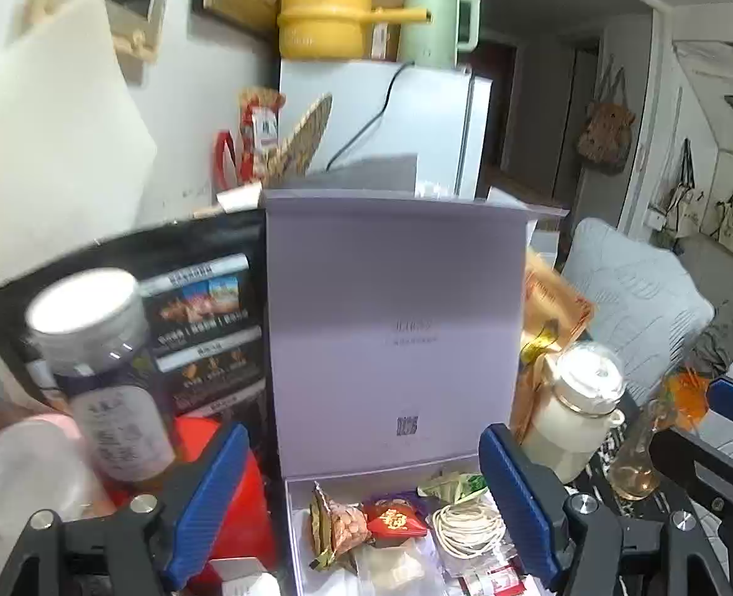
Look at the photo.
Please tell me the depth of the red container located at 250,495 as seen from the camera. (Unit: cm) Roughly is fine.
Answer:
20 cm
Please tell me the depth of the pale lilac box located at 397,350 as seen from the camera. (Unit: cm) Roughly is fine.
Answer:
31 cm
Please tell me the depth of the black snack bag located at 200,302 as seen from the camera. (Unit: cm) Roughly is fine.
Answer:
25 cm
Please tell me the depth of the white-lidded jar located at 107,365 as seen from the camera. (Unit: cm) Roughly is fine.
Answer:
14 cm
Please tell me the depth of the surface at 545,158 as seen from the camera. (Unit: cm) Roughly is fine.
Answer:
289 cm
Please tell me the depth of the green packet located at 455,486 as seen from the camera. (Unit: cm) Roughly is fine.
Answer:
32 cm
